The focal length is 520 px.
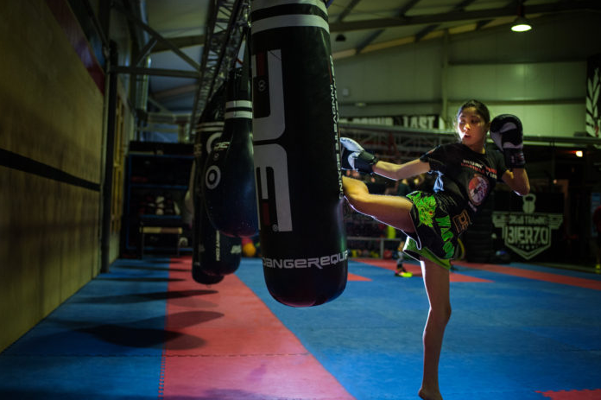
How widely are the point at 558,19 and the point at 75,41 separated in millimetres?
15849

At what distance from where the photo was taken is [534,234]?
1351cm

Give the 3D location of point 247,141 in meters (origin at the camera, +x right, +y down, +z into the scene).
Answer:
(-0.35, -0.39, 3.40)

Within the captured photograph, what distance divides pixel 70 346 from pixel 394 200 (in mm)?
2675

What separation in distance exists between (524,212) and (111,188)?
10267 millimetres

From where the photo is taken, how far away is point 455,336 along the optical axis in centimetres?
439

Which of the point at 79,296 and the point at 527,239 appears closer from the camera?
the point at 79,296

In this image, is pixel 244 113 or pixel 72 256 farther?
pixel 72 256

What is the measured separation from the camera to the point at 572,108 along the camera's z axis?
54.8 feet

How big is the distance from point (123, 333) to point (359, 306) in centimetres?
271

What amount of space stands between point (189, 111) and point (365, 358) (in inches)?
750

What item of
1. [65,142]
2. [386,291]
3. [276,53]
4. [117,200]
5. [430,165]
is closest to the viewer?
[276,53]

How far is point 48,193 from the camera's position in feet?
15.1

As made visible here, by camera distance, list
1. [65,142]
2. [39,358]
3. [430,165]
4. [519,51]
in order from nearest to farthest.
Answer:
[430,165] → [39,358] → [65,142] → [519,51]

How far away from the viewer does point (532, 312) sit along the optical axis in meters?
5.81

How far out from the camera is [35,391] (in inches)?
107

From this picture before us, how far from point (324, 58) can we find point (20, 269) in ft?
10.1

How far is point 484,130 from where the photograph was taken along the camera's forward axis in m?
2.83

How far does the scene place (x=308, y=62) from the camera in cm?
201

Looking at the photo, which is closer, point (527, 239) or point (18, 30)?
point (18, 30)

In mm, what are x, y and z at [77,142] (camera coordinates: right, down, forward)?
(-2517, -652, 5810)

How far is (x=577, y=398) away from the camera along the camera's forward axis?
9.43 ft

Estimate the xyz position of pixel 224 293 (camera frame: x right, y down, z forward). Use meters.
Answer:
(-0.98, 1.21, 6.69)
